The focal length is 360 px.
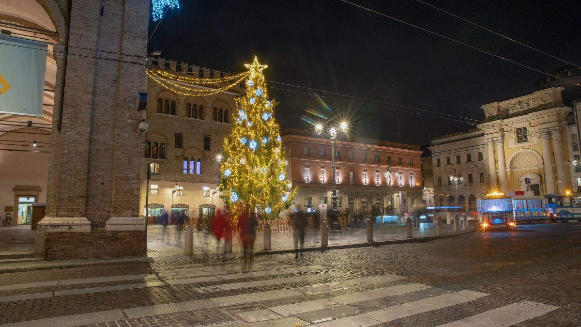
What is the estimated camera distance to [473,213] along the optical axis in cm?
5134

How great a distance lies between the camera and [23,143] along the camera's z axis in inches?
1239

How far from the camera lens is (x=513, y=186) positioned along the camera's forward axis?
56.2m

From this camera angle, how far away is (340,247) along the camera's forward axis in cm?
1580

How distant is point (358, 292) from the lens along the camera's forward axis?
718 centimetres

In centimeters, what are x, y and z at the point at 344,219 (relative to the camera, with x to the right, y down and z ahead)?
(423, 437, 2855)

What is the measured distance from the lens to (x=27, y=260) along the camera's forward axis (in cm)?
1104

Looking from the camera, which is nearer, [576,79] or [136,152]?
[136,152]

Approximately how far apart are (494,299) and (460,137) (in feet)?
215

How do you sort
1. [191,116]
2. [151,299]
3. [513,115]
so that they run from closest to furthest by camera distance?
[151,299] → [191,116] → [513,115]

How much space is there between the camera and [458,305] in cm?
617

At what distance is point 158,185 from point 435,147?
52.3m

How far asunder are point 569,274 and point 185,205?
3577 centimetres

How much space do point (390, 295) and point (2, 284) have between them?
856 cm

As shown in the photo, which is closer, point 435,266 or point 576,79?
point 435,266

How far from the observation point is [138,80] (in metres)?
13.3

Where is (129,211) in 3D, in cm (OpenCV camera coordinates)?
(-554, 165, 1257)

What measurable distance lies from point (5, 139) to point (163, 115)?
13741 millimetres

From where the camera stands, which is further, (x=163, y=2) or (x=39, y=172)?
(x=39, y=172)

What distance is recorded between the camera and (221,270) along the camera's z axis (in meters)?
10.1

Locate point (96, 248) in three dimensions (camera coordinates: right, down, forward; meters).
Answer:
(-6.27, 2.75, 11.77)

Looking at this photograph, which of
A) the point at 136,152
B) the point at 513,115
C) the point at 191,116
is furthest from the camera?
the point at 513,115

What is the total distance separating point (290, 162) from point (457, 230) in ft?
91.1
